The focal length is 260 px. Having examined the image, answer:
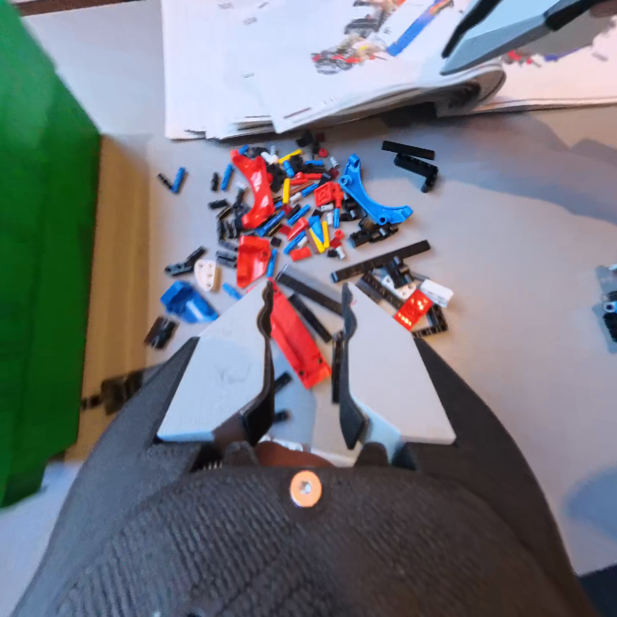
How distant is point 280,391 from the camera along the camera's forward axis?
0.638ft

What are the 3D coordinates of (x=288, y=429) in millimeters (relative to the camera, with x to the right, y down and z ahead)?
(-15, 88, 189)

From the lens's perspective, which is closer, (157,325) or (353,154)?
(157,325)

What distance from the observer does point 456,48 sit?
0.171 metres

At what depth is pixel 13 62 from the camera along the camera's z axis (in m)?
0.151

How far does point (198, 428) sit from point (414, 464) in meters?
0.052

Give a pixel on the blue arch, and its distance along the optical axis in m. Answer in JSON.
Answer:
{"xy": [367, 197], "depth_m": 0.225}

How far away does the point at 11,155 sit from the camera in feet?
0.479

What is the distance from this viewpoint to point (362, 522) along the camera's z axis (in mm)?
45

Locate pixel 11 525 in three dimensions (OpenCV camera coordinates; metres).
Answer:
(-0.196, 0.143, 0.171)

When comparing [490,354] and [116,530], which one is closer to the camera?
[116,530]

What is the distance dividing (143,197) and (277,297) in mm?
148

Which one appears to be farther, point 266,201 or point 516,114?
point 516,114

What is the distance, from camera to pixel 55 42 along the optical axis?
0.835ft

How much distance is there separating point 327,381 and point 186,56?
332mm

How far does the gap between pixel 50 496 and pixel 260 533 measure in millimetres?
230

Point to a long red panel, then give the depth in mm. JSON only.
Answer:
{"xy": [297, 340], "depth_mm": 197}

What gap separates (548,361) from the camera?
20.4cm

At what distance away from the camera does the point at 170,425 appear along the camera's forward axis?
65 millimetres
